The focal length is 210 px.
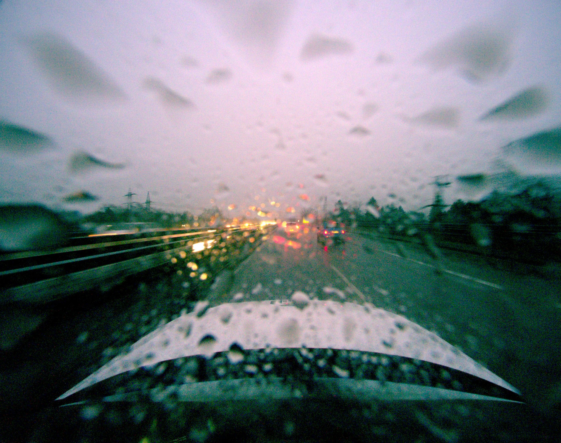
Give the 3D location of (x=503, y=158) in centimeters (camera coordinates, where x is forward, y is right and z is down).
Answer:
(1645, 1715, -475)

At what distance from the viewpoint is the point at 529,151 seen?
15.5 m

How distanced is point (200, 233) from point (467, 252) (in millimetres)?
13100

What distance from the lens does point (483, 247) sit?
31.1ft

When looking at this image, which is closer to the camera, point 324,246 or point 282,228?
point 324,246

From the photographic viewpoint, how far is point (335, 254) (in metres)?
13.6

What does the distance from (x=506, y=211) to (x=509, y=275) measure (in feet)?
46.2

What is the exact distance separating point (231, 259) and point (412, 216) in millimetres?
16477

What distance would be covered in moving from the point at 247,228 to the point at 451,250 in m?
16.7

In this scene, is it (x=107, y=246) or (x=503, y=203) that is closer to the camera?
(x=107, y=246)

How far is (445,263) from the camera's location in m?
7.22

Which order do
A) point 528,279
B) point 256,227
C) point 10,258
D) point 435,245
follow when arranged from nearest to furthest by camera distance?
1. point 10,258
2. point 528,279
3. point 435,245
4. point 256,227

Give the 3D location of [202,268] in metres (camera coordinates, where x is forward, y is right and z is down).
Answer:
(6.46, -2.52, 1.47)

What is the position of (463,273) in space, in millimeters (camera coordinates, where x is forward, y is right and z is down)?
(6004, 5109, 1496)

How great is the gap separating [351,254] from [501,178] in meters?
14.0

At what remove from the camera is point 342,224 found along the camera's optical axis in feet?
45.1

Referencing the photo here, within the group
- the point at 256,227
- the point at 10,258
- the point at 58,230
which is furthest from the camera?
the point at 256,227

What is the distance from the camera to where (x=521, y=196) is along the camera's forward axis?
15.7m

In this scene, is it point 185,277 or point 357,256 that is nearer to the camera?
point 185,277

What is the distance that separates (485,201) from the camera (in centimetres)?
1751

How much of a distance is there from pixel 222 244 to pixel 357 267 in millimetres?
5435

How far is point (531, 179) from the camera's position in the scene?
15021 millimetres

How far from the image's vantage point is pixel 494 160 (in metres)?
17.0
